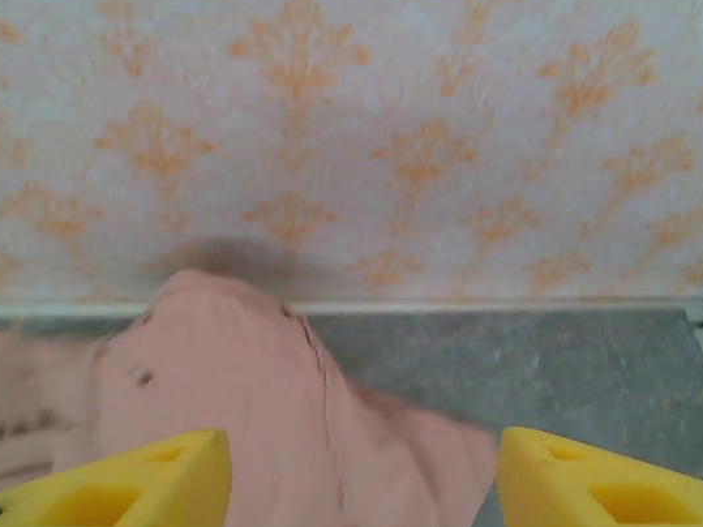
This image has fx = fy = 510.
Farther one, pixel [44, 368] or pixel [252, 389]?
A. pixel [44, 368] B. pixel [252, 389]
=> A.
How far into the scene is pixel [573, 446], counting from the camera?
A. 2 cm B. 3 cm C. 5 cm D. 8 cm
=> D.
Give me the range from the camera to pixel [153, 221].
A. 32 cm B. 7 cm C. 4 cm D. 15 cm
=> A.
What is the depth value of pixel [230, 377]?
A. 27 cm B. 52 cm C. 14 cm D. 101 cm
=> A.
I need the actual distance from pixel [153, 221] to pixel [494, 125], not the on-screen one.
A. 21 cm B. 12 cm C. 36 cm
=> A.
